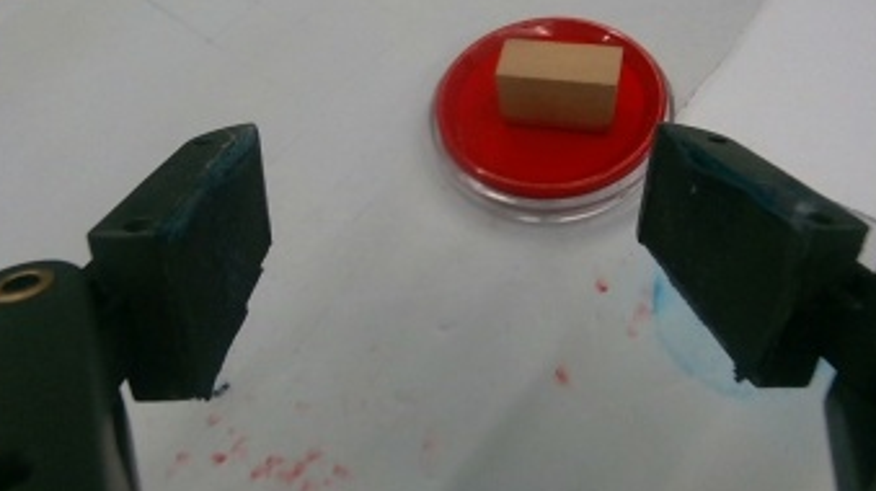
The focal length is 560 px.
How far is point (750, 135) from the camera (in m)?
0.182
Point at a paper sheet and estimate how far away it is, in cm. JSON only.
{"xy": [848, 107], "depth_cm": 18.1}
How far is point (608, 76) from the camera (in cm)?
16.2
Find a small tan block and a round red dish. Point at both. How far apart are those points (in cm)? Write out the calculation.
Small tan block: at (556, 81), depth ~ 16.6 cm
Round red dish: at (543, 164), depth ~ 17.5 cm
Difference in the image plane ~ 2.4 cm
Depth difference = 17.5 - 16.6 = 0.9 cm
Straight-line distance = sqrt(difference in the image plane**2 + depth difference**2) = sqrt(2.4**2 + 0.9**2) = 2.6 cm
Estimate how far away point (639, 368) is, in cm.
15.2
